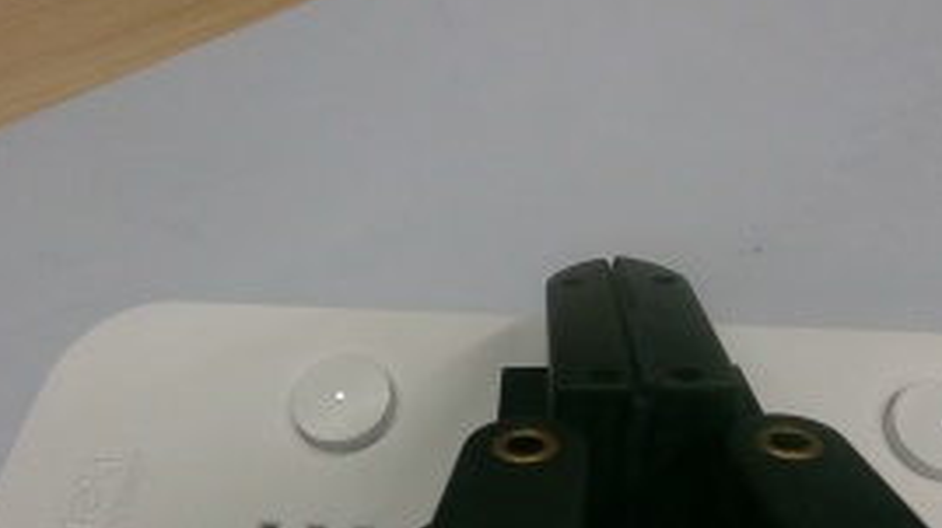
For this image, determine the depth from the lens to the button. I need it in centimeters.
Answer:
~10.8cm
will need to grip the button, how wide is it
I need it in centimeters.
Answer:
~1.4cm
